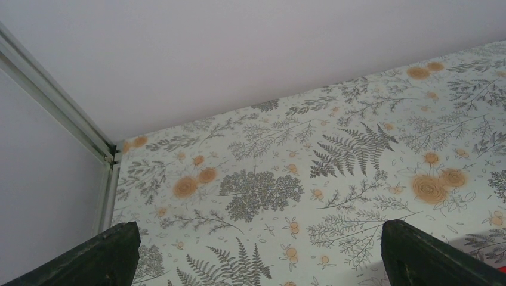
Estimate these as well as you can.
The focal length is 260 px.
- how far r the fingers from the floral table covering at column 262, row 187
- roughly 310 millimeters
